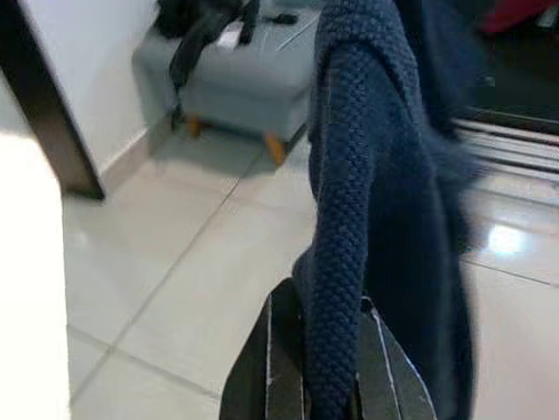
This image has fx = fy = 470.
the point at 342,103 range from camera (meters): 0.08
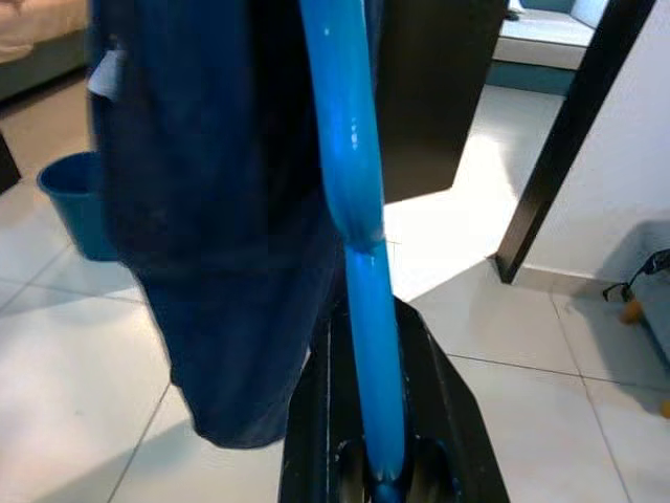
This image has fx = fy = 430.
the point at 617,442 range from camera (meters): 0.95
